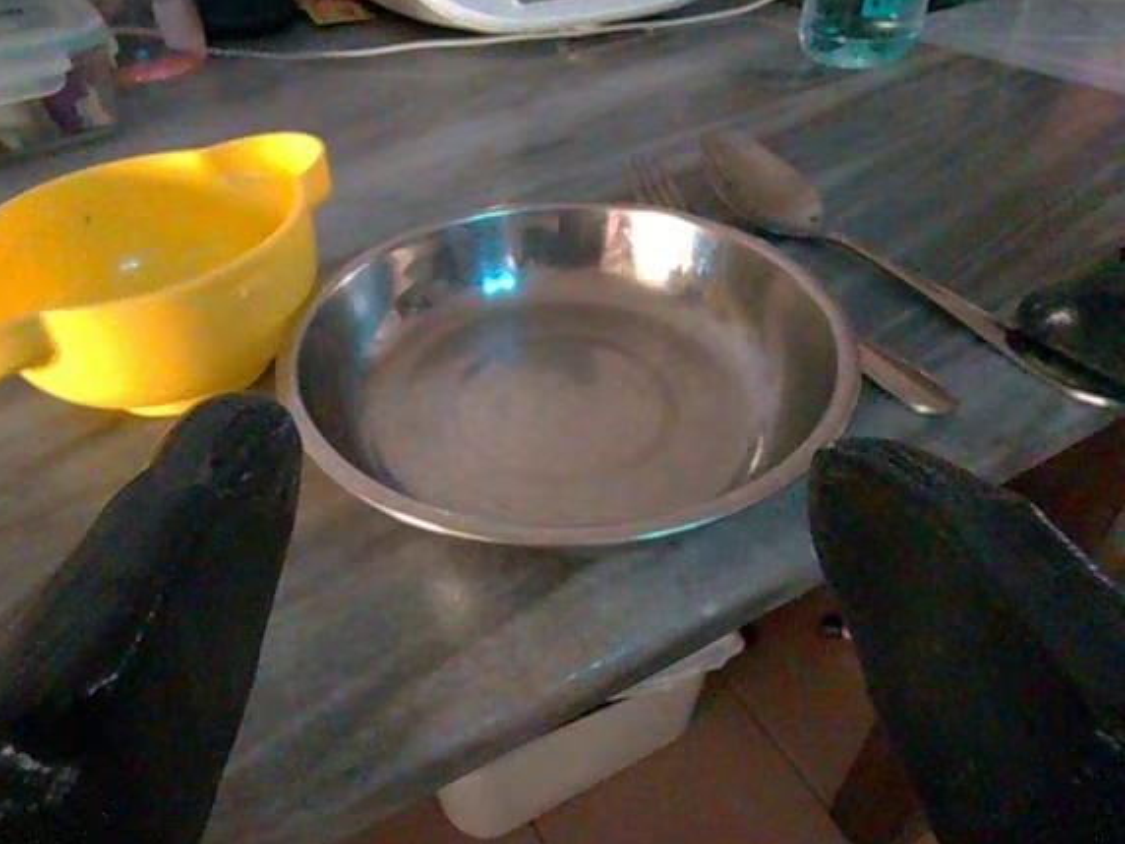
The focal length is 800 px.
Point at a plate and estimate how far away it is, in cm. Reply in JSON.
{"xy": [565, 378], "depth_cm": 25.5}
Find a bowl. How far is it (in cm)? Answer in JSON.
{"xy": [115, 268], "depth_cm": 28.2}
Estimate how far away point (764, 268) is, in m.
0.253
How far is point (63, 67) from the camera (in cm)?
40.6
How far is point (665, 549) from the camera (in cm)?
20.1
